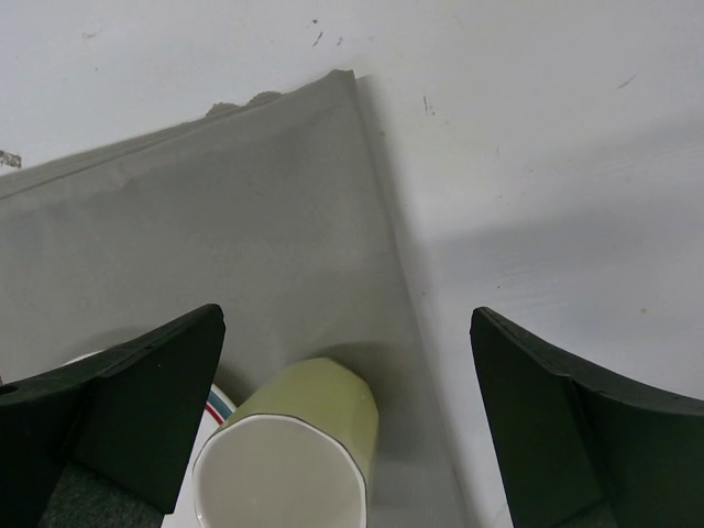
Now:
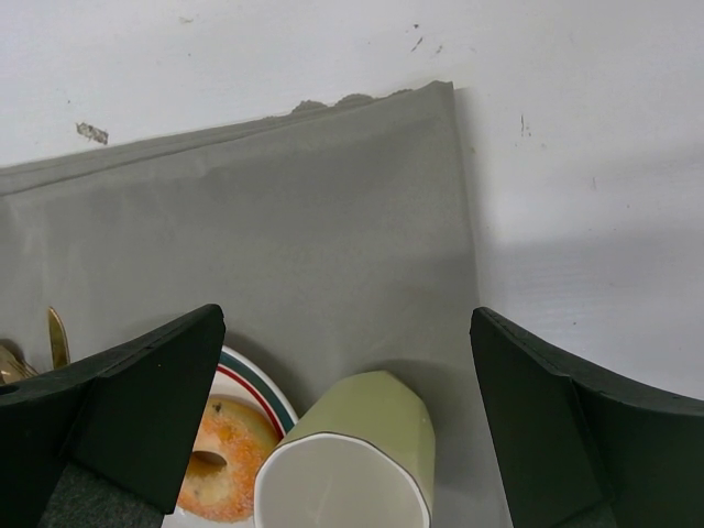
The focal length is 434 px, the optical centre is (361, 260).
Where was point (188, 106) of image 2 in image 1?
[101, 120]
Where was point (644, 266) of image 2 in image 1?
[551, 225]
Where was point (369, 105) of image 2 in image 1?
[276, 100]
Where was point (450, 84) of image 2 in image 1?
[350, 72]
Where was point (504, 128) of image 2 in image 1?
[408, 110]
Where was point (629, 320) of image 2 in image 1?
[546, 277]
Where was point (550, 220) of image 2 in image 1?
[462, 192]
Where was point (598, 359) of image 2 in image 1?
[523, 317]
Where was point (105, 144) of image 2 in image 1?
[18, 168]
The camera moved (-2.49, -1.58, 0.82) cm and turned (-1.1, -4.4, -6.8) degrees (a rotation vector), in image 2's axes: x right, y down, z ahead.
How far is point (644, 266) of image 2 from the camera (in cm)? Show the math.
Same point in image 1: (551, 225)
Lens distortion: small
Without the rotation = (551, 225) rotated by (1.1, 4.4, 6.8) degrees = (596, 241)
Parallax in x = 596 - 644 = -48 px
Pixels from centre = 596 - 361 = 235 px
Depth = (focal length · move right - pixels from centre · move ahead) / parallax = (434 · (-2.49) - 235 · 0.82) / (-48) = (-1080.66 - 192.7) / (-48) = -1273.36 / (-48) = 26.5 cm
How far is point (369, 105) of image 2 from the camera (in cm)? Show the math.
Same point in image 1: (276, 100)
Lens distortion: small
Without the rotation = (276, 100) rotated by (1.1, 4.4, 6.8) degrees = (329, 85)
Parallax in x = 329 - 369 = -40 px
Pixels from centre = 329 - 361 = -32 px
Depth = (focal length · move right - pixels from centre · move ahead) / parallax = (434 · (-2.49) - (-32) · 0.82) / (-40) = (-1080.66 - (-26.24)) / (-40) = -1054.42 / (-40) = 26.4 cm
